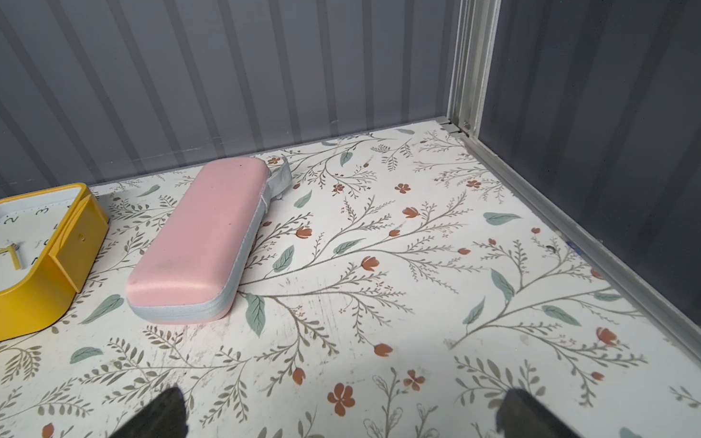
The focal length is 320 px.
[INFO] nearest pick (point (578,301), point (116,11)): Point (578,301)
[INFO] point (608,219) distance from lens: 31.0 cm
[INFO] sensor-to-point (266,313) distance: 24.8 cm
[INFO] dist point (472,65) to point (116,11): 43.3 cm
